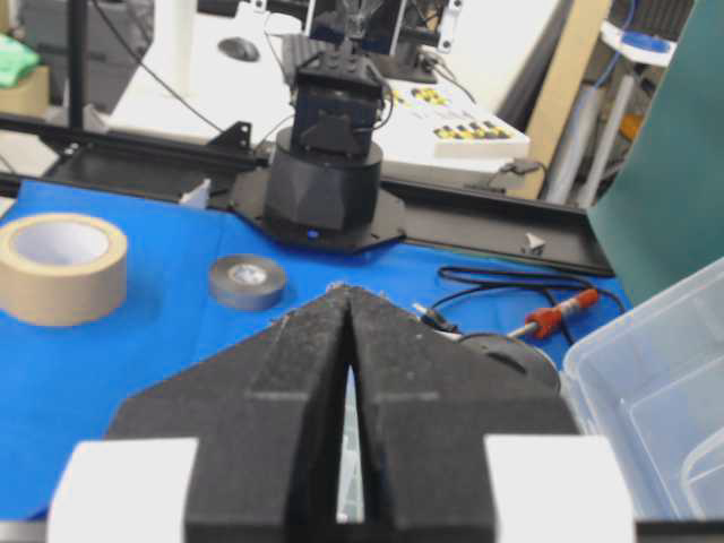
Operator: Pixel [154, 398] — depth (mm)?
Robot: Its depth is about 91 mm.
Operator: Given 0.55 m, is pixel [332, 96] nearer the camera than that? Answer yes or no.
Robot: no
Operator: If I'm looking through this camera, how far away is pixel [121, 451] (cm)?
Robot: The depth is 7.9 cm.
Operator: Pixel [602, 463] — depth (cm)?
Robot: It's 7.8 cm away.
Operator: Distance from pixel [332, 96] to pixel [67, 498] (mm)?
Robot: I get 669 mm.
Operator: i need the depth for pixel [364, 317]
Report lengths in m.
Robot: It's roughly 0.135 m from the lens.
